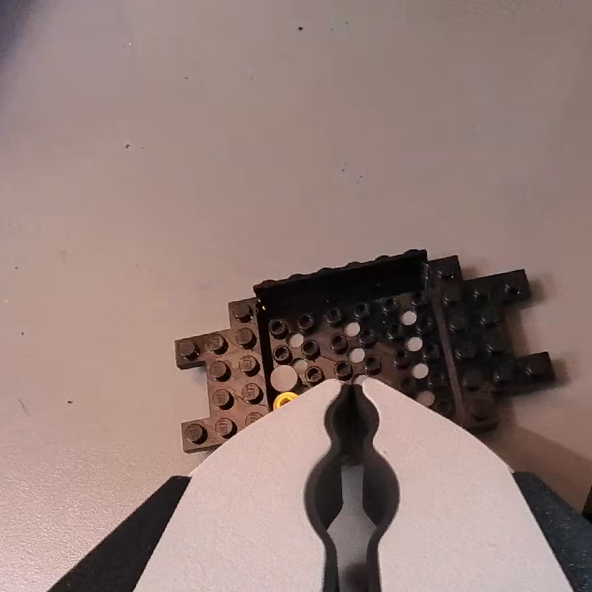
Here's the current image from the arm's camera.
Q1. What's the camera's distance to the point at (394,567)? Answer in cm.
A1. Approximately 7.0 centimeters.

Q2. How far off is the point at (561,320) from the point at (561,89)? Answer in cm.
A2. Approximately 7.7 centimeters.

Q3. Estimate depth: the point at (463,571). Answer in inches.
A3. Approximately 2.7 inches.

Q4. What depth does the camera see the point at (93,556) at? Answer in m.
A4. Approximately 0.078 meters.

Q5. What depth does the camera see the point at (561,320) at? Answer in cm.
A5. Approximately 14.4 centimeters.

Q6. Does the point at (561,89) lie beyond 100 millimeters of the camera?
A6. Yes.

